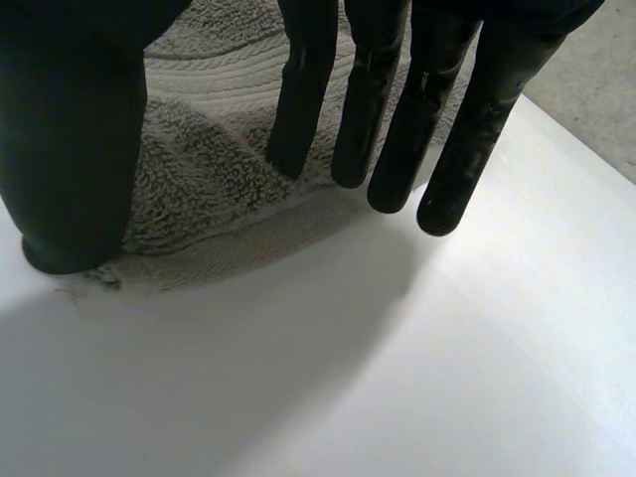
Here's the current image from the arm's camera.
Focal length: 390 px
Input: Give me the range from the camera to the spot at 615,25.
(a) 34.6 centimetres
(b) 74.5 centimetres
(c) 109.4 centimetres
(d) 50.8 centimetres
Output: (d) 50.8 centimetres
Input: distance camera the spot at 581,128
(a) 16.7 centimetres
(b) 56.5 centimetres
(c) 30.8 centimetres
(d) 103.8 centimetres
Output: (b) 56.5 centimetres
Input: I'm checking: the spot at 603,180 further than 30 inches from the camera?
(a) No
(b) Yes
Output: (a) No
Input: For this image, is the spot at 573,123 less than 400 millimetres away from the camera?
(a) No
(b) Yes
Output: (a) No
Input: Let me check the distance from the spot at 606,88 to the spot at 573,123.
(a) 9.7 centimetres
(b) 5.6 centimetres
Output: (b) 5.6 centimetres
